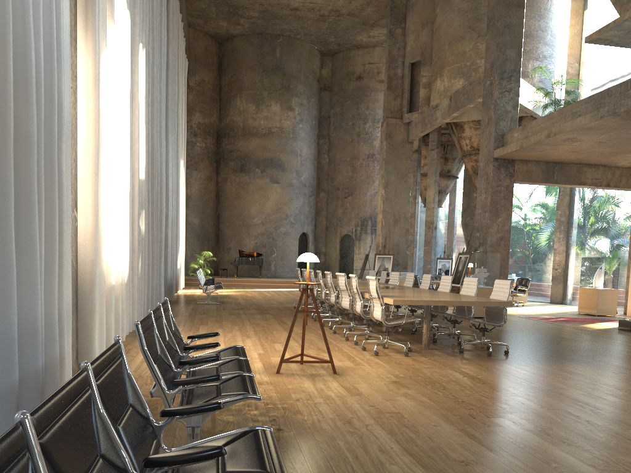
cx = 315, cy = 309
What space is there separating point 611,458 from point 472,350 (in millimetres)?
4275

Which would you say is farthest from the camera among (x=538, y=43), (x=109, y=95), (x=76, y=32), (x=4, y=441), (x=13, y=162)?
(x=538, y=43)

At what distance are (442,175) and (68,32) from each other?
19.3m

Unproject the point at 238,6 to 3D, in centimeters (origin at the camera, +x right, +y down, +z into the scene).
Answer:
(-316, -1249, 2230)

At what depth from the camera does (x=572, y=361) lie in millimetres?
7044

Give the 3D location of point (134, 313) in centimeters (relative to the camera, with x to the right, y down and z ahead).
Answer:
(-270, 5, 808)

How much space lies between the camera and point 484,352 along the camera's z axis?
298 inches

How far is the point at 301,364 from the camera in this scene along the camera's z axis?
6.27m

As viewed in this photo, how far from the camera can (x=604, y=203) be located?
121 feet

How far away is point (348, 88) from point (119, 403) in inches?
1064

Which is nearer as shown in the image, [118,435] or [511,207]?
[118,435]

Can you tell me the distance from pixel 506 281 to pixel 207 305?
832 cm

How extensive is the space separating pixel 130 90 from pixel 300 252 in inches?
765

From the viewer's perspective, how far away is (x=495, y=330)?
10278mm

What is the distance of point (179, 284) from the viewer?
713 inches

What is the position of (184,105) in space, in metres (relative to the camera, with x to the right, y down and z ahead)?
(-4.63, -7.22, 19.15)

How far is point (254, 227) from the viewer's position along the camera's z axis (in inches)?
1011

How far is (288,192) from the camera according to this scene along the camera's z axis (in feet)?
84.8

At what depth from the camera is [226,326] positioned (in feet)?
31.3

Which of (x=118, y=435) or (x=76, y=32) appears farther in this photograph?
(x=76, y=32)

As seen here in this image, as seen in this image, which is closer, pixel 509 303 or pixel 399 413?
pixel 399 413

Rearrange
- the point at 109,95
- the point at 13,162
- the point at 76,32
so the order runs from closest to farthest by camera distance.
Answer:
the point at 13,162, the point at 76,32, the point at 109,95

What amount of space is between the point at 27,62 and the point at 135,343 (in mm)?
4555
